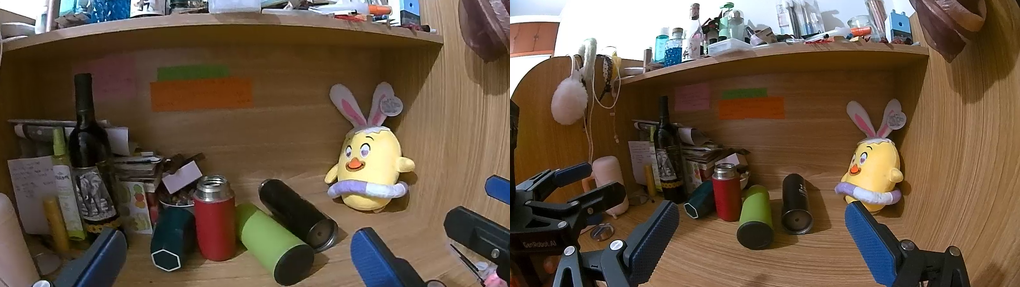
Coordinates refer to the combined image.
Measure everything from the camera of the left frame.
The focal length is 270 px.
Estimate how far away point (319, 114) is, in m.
0.59
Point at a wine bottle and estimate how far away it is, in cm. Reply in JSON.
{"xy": [91, 159], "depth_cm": 35.0}
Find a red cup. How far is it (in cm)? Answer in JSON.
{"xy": [213, 220], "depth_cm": 37.6}
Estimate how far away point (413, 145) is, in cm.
48.2
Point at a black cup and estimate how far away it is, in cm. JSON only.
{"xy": [297, 216], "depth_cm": 43.0}
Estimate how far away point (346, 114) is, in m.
0.57
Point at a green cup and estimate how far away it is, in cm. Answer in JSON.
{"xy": [274, 247], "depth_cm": 34.0}
